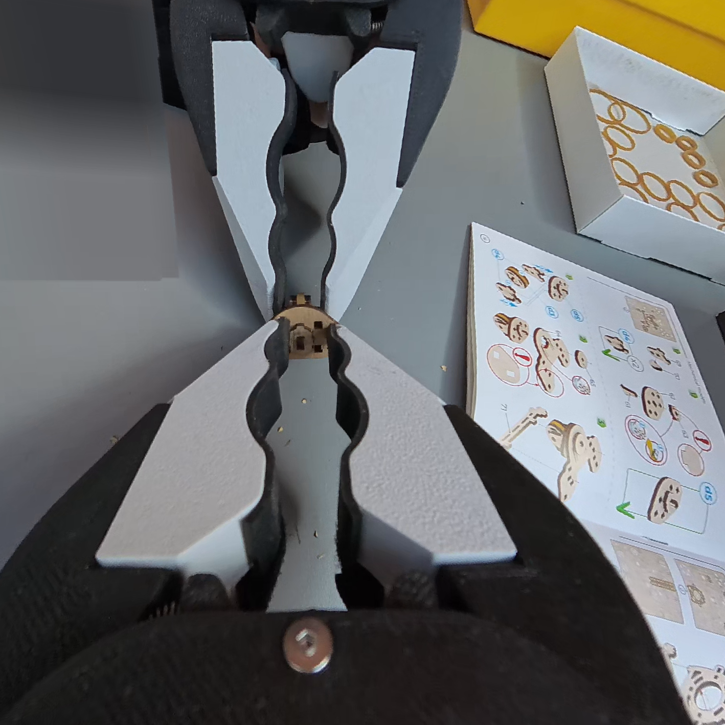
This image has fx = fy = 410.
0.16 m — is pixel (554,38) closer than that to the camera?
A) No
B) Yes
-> A
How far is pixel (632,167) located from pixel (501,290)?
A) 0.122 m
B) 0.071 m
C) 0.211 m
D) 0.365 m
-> C
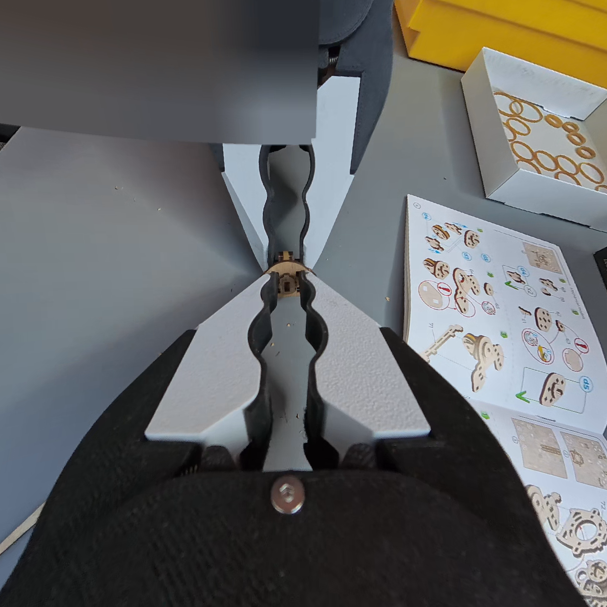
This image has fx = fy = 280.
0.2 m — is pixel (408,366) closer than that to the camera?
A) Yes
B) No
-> A
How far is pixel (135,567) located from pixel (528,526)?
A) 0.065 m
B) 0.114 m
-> A
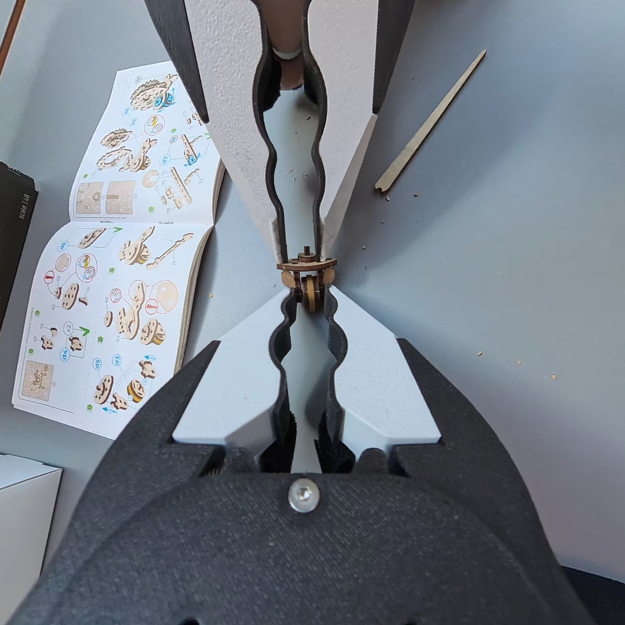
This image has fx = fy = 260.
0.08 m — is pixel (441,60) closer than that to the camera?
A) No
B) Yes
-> A
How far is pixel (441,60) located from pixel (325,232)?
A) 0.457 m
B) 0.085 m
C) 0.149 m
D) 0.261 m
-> C
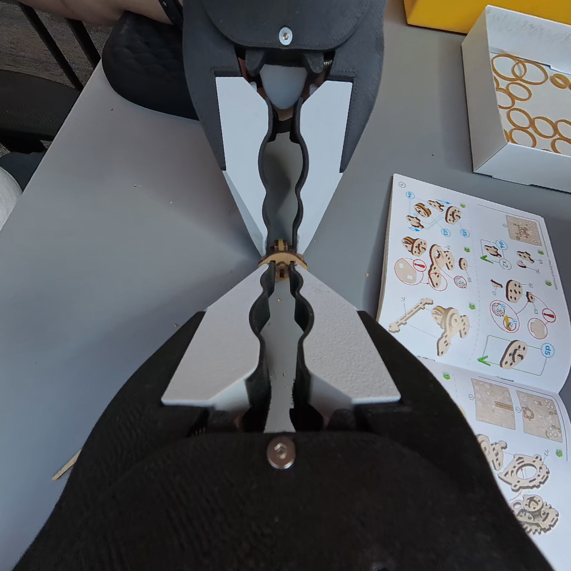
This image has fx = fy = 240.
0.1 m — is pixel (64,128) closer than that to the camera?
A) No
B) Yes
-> A
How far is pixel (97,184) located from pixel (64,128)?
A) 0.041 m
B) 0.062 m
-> B
